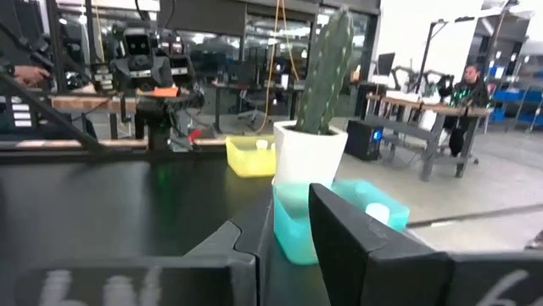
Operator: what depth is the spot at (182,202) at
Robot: 19.2 in
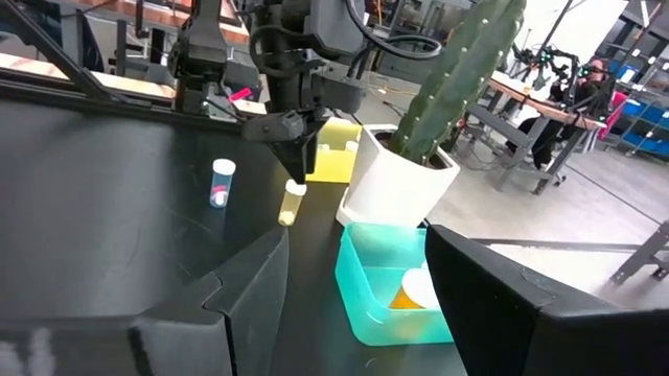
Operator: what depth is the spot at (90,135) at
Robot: 19.3 in
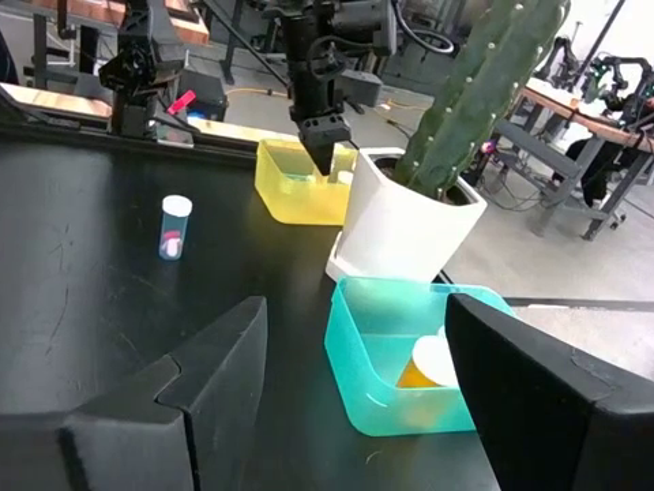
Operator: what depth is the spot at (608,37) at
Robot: 143.2 in
